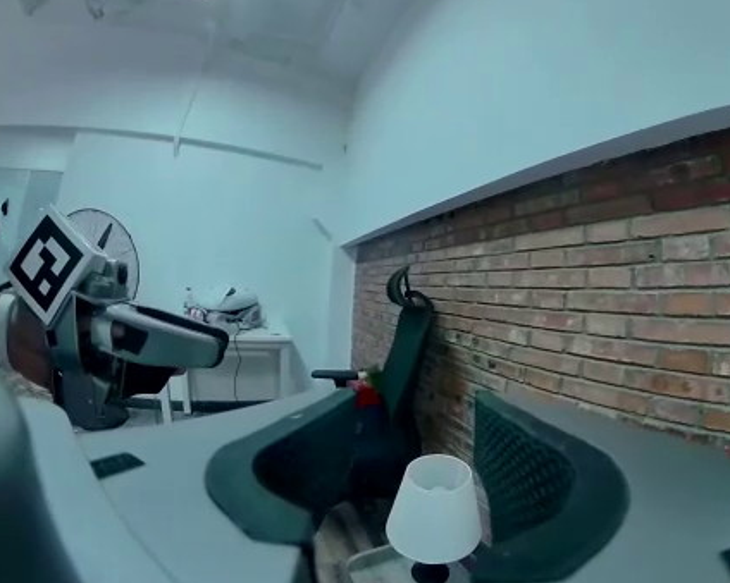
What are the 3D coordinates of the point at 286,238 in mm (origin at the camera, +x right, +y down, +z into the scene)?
(-649, -426, 2133)

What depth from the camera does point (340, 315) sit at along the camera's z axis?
2238 mm

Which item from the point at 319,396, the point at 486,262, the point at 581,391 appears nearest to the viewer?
the point at 319,396

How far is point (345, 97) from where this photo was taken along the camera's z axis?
89.70 inches

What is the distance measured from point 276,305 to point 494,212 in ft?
5.84

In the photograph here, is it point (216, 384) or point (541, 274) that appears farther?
point (216, 384)

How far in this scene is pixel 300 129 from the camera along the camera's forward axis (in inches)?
84.22

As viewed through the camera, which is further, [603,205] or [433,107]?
[433,107]

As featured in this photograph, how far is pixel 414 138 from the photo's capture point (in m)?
1.13

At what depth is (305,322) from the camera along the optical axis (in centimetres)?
219.1

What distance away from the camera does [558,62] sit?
16.41 inches

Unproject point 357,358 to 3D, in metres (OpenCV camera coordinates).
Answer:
(-0.068, 0.527, 2.070)

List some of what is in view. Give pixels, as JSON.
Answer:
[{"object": "lamp", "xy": [434, 508]}]

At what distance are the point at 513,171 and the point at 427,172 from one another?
0.47 meters

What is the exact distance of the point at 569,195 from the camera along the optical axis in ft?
1.84

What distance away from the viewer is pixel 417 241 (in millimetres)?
1325

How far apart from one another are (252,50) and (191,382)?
300.3 centimetres

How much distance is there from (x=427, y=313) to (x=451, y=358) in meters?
0.25
